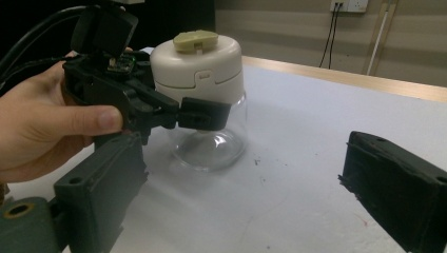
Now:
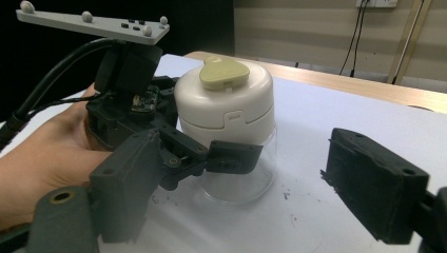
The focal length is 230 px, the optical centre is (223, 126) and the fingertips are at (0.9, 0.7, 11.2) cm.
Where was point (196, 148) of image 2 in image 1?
[168, 101]
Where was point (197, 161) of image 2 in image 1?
[169, 113]
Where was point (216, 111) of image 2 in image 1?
[188, 70]
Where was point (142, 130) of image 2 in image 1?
[117, 85]
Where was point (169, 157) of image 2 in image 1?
[141, 104]
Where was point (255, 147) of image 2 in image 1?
[224, 104]
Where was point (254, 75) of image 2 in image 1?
[223, 41]
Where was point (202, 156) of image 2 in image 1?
[174, 108]
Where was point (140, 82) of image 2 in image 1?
[116, 41]
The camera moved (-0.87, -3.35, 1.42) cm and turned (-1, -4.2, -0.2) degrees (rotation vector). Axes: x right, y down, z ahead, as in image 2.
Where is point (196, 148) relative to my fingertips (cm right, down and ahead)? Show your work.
Same point in image 1: (168, 101)
Lens distortion: small
With the camera's turn undone = (168, 101) rotated by (1, 4.2, 0.2) degrees = (186, 97)
Parallax in y = 97 - 148 = -51 px
Pixels from centre = 97 - 126 = -29 px
Depth = (focal length * move down - pixels from centre * move ahead) / parallax = (230 * (-3.35) - (-29) * 1.42) / (-51) = (-770.5 - (-41.18)) / (-51) = -729.32 / (-51) = 14.3 cm
Right of the camera = (x - centre x) * depth / focal length = (196 - 223) * 14.3 / 230 = -1.7 cm
Down from the camera = (y - centre y) * depth / focal length = (148 - 126) * 14.3 / 230 = 1.4 cm
From the fingertips = (right, down, depth) - fingertips = (-1.7, 1.4, 14.3) - (0.9, 0.7, 11.2) = (-2.6, 0.7, 3.1) cm
Between the fingers? no
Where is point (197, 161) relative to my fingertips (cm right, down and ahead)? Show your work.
Same point in image 1: (169, 113)
Lens distortion: small
With the camera's turn undone = (169, 113) rotated by (1, 4.2, 0.2) degrees = (187, 109)
Parallax in y = 109 - 161 = -52 px
Pixels from centre = 109 - 126 = -17 px
Depth = (focal length * move down - pixels from centre * move ahead) / parallax = (230 * (-3.35) - (-17) * 1.42) / (-52) = (-770.5 - (-24.14)) / (-52) = -746.36 / (-52) = 14.4 cm
Right of the camera = (x - centre x) * depth / focal length = (197 - 223) * 14.4 / 230 = -1.6 cm
Down from the camera = (y - centre y) * depth / focal length = (161 - 126) * 14.4 / 230 = 2.2 cm
From the fingertips = (right, down, depth) - fingertips = (-1.6, 2.2, 14.4) - (0.9, 0.7, 11.2) = (-2.5, 1.5, 3.2) cm
Between the fingers? no
